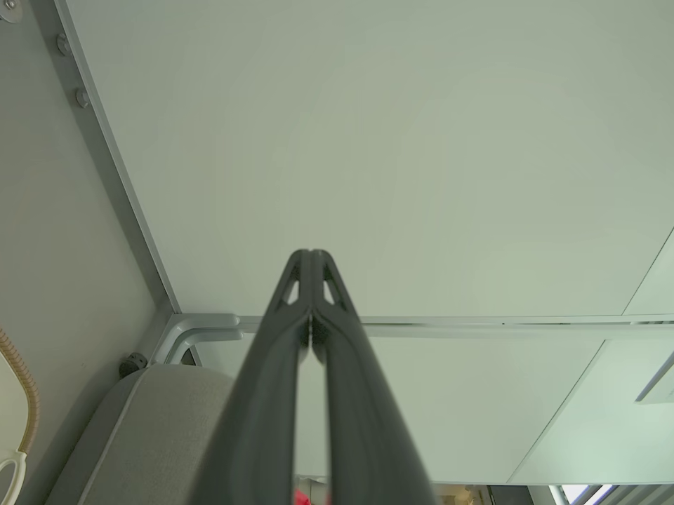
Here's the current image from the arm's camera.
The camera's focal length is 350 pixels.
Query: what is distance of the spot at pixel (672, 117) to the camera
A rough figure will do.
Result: About 59 centimetres
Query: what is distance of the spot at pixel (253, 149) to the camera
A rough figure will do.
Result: About 63 centimetres
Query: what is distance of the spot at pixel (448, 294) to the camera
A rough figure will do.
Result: About 87 centimetres
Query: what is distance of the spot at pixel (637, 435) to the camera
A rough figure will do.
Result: About 126 centimetres
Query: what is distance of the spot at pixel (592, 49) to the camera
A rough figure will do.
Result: About 53 centimetres
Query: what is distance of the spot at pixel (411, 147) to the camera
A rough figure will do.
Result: About 63 centimetres
